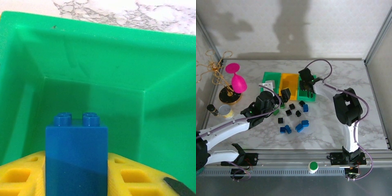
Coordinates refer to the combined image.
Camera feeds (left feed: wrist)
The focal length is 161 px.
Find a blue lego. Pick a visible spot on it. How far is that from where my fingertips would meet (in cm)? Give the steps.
Where the fingertips would meet: pixel (76, 161), depth ≈ 9.3 cm
Blue lego: pixel (76, 155), depth ≈ 7.9 cm
Ahead = object depth - fingertip depth = 7.9 - 9.3 = -1.4 cm
Right of the fingertips ≈ 0.0 cm
Down from the fingertips ≈ -0.9 cm
Straight-line distance = sqrt(ahead^2 + right^2 + down^2) = sqrt((-1.4)^2 + 0.0^2 + (-0.9)^2) = 1.7 cm
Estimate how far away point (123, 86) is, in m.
0.152
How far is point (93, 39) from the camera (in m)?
0.087
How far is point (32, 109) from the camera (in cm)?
13.6
